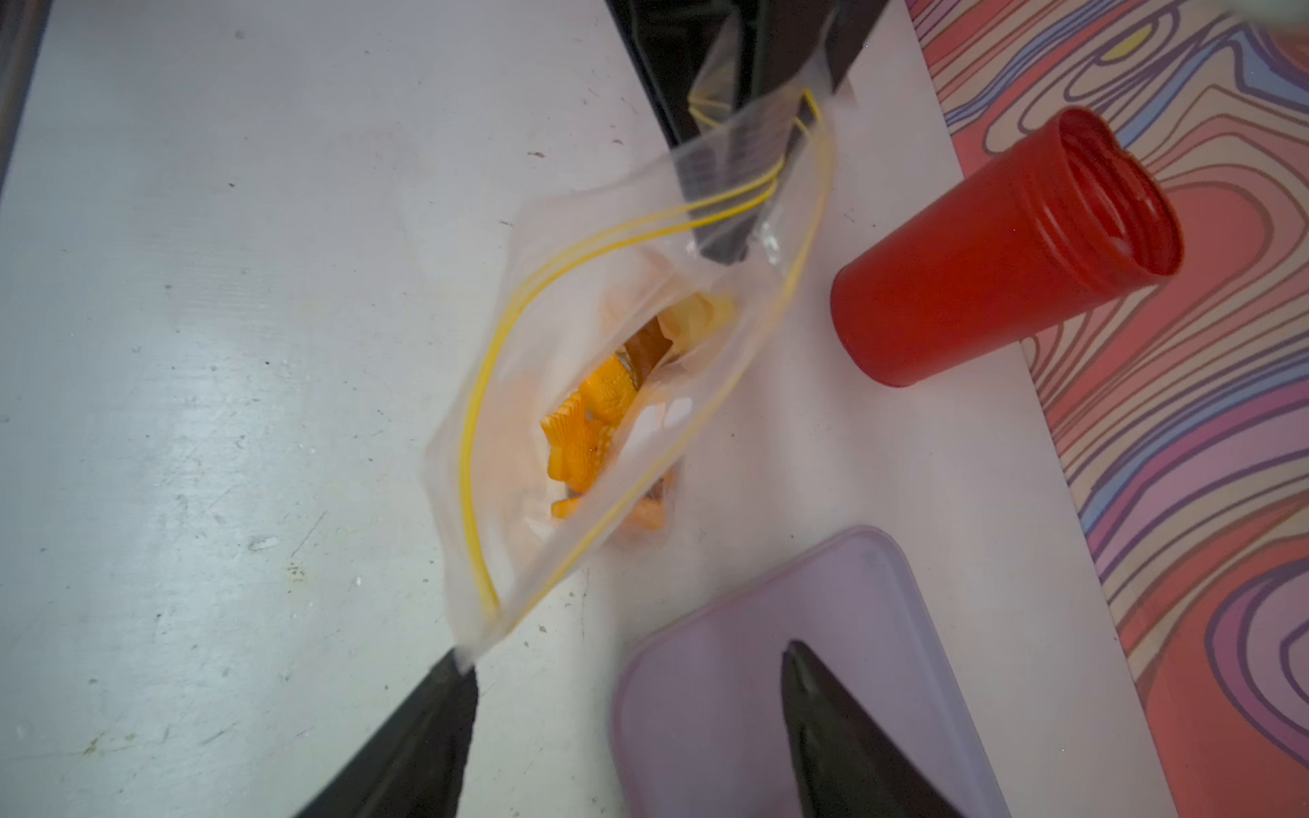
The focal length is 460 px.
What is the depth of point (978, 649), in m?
0.341
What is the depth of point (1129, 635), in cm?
40.3
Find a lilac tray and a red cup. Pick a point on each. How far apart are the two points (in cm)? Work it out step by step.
Lilac tray: pixel (697, 731), depth ≈ 24.5 cm
Red cup: pixel (1057, 231), depth ≈ 23.9 cm
Offset across the image ≈ 31.0 cm
Depth offset = 24.5 - 23.9 = 0.6 cm
Straight-line distance = √(offset across the image² + depth offset²) = √(31.0² + 0.6²) = 31.0 cm
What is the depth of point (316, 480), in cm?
21.0
